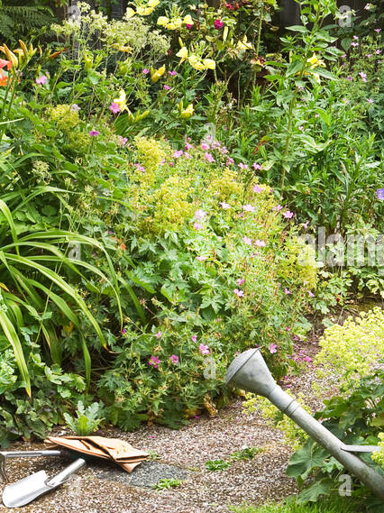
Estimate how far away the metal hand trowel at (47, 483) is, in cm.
328.1
